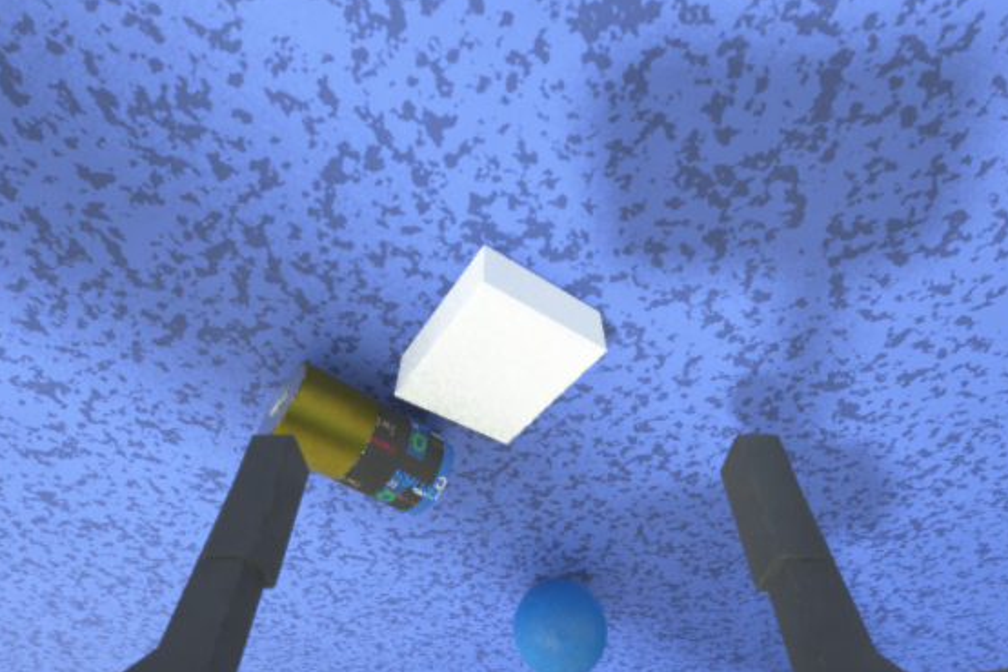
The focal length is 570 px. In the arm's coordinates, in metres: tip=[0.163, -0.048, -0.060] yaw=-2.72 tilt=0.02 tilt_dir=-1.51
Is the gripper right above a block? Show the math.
Block: at (499, 348)
Where the gripper would land: (513, 377)
Error right in the picture ≈ -0.003 m
Error up in the picture ≈ 0.009 m
Picture right, in the arm's axes = (cos(yaw), sin(yaw)) = (cos(-2.72), sin(-2.72)) = (-0.912, -0.409)
Picture up, in the arm's axes = (-sin(yaw), cos(yaw)) = (0.409, -0.912)
Move = error right × picture right + error up × picture up = -0.003 × (-0.912, -0.409) + 0.009 × (0.409, -0.912) = (0.006, -0.007) m
Goal = tip + move = (0.163, -0.048) + (0.006, -0.007) = (0.169, -0.055) m
Length of the move = √(0.006² + (-0.007)²) = 0.009 m
Lined up (within 0.02 m)? 0.009 < 0.02, so yes
